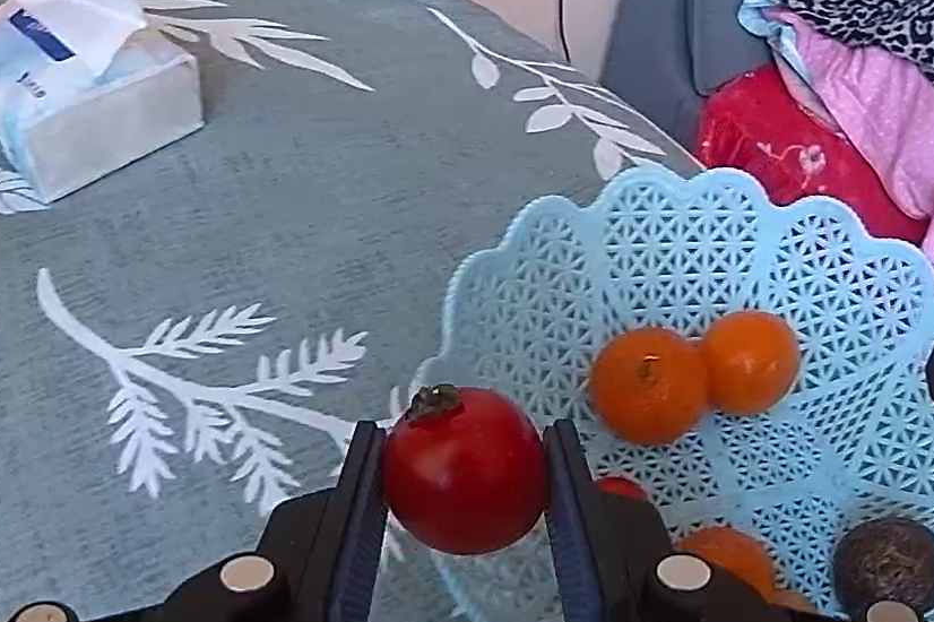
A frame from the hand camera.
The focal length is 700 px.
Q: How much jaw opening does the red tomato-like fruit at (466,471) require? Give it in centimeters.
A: Approximately 2.7 centimeters.
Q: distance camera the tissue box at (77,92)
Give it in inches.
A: Estimated at 10.0 inches.
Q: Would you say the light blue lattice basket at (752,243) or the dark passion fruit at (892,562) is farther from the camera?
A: That would be the light blue lattice basket.
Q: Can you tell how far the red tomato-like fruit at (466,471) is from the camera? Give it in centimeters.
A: Approximately 10.8 centimeters.
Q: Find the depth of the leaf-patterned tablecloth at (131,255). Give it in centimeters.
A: That's 25.3 centimeters.
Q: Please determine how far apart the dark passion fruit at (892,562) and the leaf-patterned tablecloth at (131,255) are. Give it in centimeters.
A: Approximately 29.0 centimeters.
